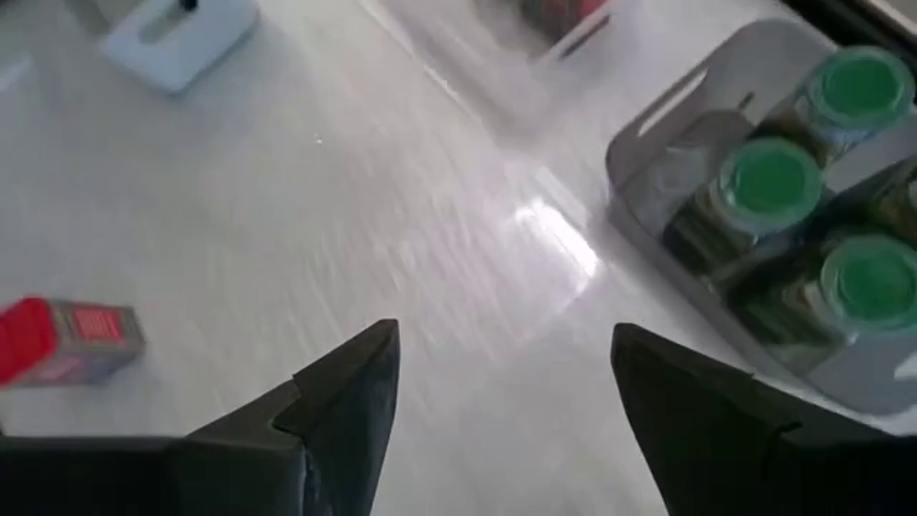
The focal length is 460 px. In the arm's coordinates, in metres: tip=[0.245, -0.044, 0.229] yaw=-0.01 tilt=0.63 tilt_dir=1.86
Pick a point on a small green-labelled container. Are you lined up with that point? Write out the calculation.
Small green-labelled container: at (841, 298)
Spot straight below the gripper: (546, 362)
Gap right in the picture ~ 0.136 m
Gap up in the picture ~ 0.024 m
Picture right, in the arm's axes = (cos(yaw), sin(yaw)) = (cos(-0.01), sin(-0.01)) = (1.000, -0.010)
Picture up, in the arm's axes = (-sin(yaw), cos(yaw)) = (0.010, 1.000)
Move = gap right * picture right + gap up * picture up = 0.136 * (1.000, -0.010) + 0.024 * (0.010, 1.000) = (0.136, 0.023) m
Goal = tip + move = (0.245, -0.044) + (0.136, 0.023) = (0.381, -0.021) m
Length of the move = sqrt(0.136**2 + 0.023**2) = 0.138 m
Lined up (within 0.02 m)? 0.138 >= 0.02, so no
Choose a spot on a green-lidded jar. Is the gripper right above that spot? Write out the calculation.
Green-lidded jar: at (762, 194)
Spot straight below the gripper: (546, 362)
Gap right in the picture ~ 0.109 m
Gap up in the picture ~ 0.075 m
Picture right, in the arm's axes = (cos(yaw), sin(yaw)) = (cos(-0.01), sin(-0.01)) = (1.000, -0.010)
Picture up, in the arm's axes = (-sin(yaw), cos(yaw)) = (0.010, 1.000)
Move = gap right * picture right + gap up * picture up = 0.109 * (1.000, -0.010) + 0.075 * (0.010, 1.000) = (0.110, 0.074) m
Goal = tip + move = (0.245, -0.044) + (0.110, 0.074) = (0.355, 0.030) m
Length of the move = sqrt(0.110**2 + 0.074**2) = 0.133 m
Lined up (within 0.02 m)? 0.133 >= 0.02, so no
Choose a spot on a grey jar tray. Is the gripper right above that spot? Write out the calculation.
Grey jar tray: at (708, 112)
Spot straight below the gripper: (546, 362)
Gap right in the picture ~ 0.126 m
Gap up in the picture ~ 0.180 m
Picture right, in the arm's axes = (cos(yaw), sin(yaw)) = (cos(-0.01), sin(-0.01)) = (1.000, -0.010)
Picture up, in the arm's axes = (-sin(yaw), cos(yaw)) = (0.010, 1.000)
Move = gap right * picture right + gap up * picture up = 0.126 * (1.000, -0.010) + 0.180 * (0.010, 1.000) = (0.128, 0.179) m
Goal = tip + move = (0.245, -0.044) + (0.128, 0.179) = (0.373, 0.135) m
Length of the move = sqrt(0.128**2 + 0.179**2) = 0.220 m
Lined up (within 0.02 m)? 0.220 >= 0.02, so no
